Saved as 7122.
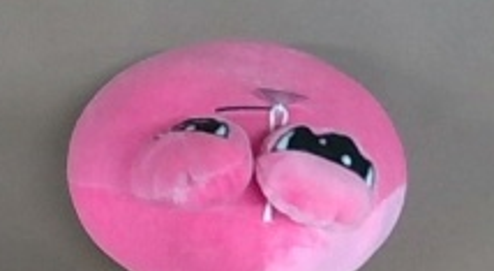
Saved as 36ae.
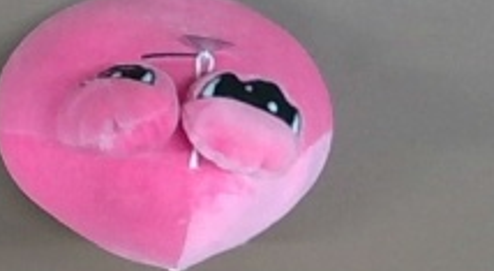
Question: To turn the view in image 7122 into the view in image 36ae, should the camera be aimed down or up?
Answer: Down.

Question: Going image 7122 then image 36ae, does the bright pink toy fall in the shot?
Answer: No.

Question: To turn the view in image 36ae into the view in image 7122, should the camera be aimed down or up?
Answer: Up.

